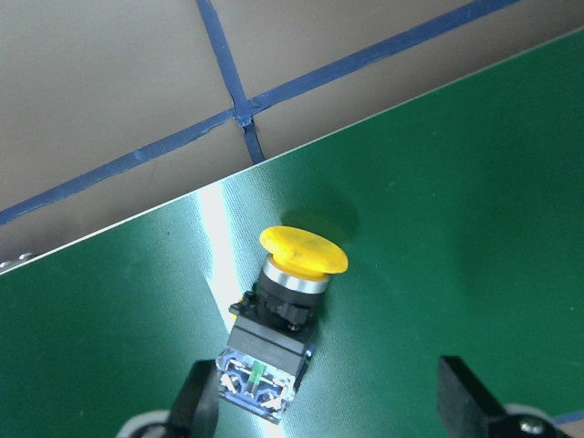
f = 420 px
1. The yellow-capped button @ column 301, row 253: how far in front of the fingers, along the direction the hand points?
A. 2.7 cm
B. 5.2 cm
A.
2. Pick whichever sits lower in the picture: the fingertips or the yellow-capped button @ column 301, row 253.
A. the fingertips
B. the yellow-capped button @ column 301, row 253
A.
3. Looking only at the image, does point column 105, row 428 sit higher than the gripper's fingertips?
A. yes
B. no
B.
